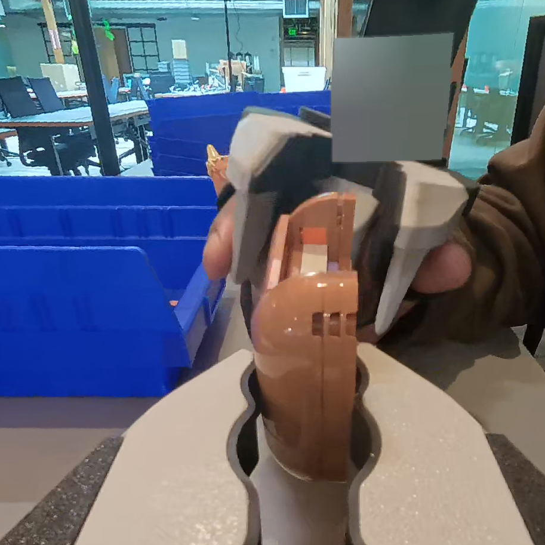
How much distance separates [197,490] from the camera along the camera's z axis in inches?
2.99

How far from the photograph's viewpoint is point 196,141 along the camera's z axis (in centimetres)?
92.9

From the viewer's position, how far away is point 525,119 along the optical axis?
86.8cm

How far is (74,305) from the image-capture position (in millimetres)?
280

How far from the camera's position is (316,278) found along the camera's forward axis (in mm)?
98

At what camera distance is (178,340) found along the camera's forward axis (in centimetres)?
28.7

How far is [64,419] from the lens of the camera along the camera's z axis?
11.41 inches

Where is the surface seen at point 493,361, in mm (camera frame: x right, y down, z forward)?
(162, 66, 338)

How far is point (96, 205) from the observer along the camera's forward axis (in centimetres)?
47.3

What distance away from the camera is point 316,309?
9.6 cm

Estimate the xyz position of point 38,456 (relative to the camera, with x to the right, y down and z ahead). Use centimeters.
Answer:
(-12.9, 10.2, 25.8)
